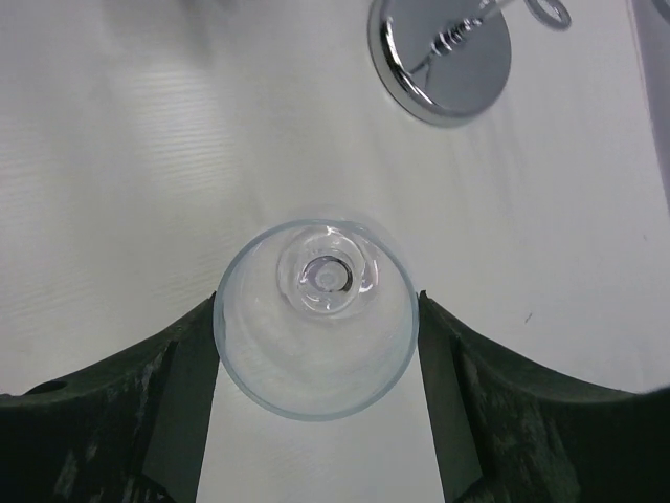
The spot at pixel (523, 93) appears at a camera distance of 42 cm.
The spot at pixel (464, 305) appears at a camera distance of 39 cm.
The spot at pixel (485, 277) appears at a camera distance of 40 cm.
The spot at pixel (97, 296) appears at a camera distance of 27 cm.
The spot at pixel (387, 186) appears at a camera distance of 36 cm.
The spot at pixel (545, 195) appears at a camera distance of 43 cm.
